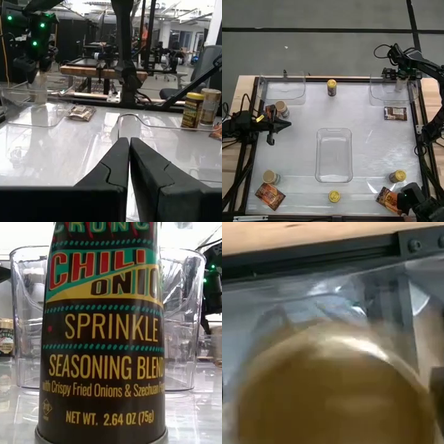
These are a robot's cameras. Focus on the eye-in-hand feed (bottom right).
Q1. Is the beige-lidded jar at (331,409) less than 7 centimetres away from where the picture was taken?
A1. No

Q2. Find the real distance, not the image one, between point (371,285) and the beige-lidded jar at (331,409). (in centimeters) Digits only.
A2. 12.2

Q3. Which of these two is further from the camera: point (254,283), point (294,419)?
A3. point (254,283)

Q4. Distance of point (230,365) relative to point (430,257)? (in centimeters) Digits only.
A4. 13.3

Q5. point (430,257) vs point (338,387), which is further away
A5. point (430,257)

Q6. need distance point (338,387) to point (294,419)
(in centimeters) Digits only.
A6. 1.7

Q7. Is the gap between the camera and point (395,267) smaller than 11 centimetres?
A7. No

